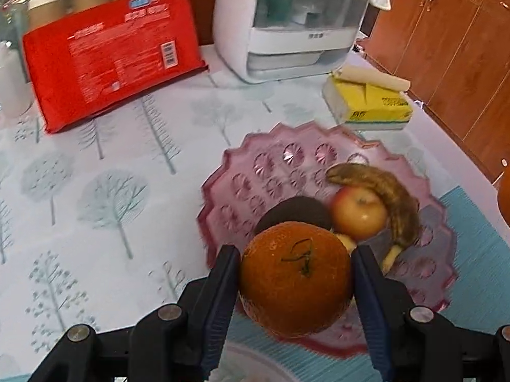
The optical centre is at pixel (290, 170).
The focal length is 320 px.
Operator: xyz of the brown banana relative to the camera, in inches, axes x right, y down, z forward.
Robot: (5.0, 1.5, 13.5)
Operator: How is the red apple positioned relative to the camera? Give its x, y, z in inches, where the axes are x right, y down, z forward.
Robot: (2.9, 1.7, 13.0)
